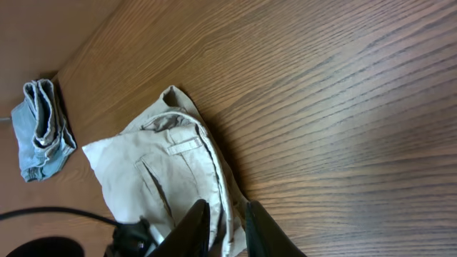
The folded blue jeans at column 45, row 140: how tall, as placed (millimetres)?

Approximately 74 millimetres

